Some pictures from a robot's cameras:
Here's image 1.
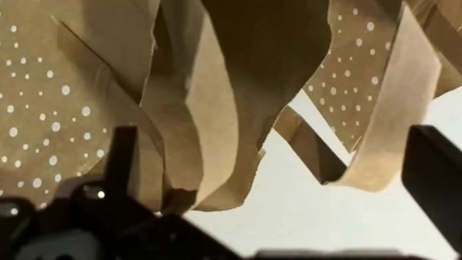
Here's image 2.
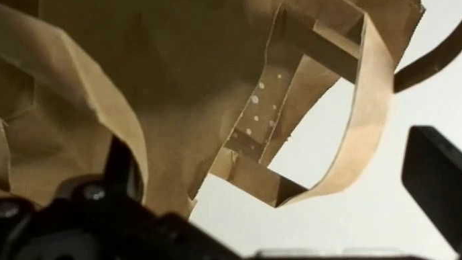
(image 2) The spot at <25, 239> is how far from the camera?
Roughly 10.2 cm.

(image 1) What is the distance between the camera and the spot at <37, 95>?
Roughly 29.0 cm.

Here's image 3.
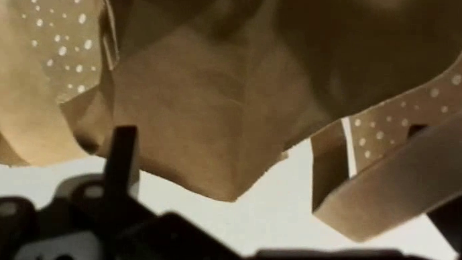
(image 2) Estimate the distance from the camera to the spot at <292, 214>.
Roughly 65.9 cm.

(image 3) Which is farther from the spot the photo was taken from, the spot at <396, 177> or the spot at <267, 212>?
The spot at <267, 212>.

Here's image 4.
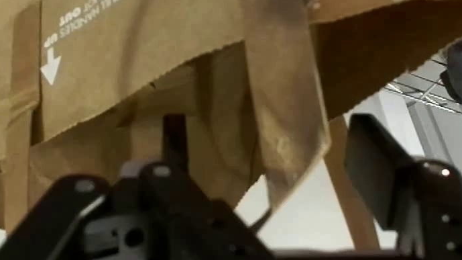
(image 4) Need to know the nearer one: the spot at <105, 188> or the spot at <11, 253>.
The spot at <11, 253>.

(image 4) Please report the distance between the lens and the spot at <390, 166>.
Roughly 13.9 cm.

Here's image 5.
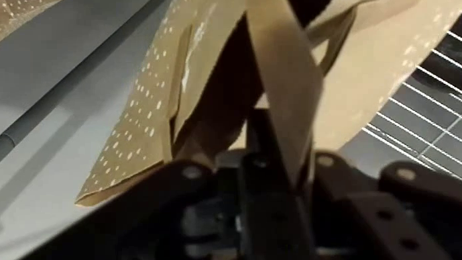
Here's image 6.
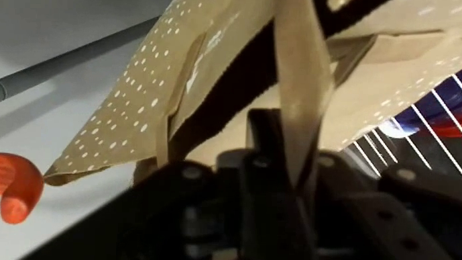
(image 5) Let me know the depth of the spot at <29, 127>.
Roughly 75.8 cm.

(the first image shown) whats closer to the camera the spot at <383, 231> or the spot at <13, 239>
The spot at <13, 239>.

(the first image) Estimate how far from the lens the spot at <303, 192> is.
Roughly 67.1 cm.

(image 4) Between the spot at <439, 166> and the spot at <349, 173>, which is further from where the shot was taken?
The spot at <349, 173>.

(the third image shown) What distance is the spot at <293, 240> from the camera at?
Roughly 61.2 cm.

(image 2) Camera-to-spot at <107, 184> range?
Roughly 11.9 cm.

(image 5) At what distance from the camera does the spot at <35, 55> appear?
Roughly 113.0 cm.

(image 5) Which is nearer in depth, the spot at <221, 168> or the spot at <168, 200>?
The spot at <168, 200>.

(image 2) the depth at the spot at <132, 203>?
Roughly 11.1 cm.

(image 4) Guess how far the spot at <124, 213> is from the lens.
Roughly 11.5 cm.

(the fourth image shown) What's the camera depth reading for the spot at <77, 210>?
Roughly 10.6 cm.

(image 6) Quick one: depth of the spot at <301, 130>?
Roughly 12.8 cm.

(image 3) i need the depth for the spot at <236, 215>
Roughly 62.5 cm.

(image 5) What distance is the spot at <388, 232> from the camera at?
Roughly 9.8 cm.

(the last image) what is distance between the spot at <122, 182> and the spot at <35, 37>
Roughly 36.9 cm.

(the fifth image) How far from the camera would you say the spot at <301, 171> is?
Roughly 12.5 cm.

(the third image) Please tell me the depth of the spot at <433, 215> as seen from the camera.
Roughly 15.0 cm.

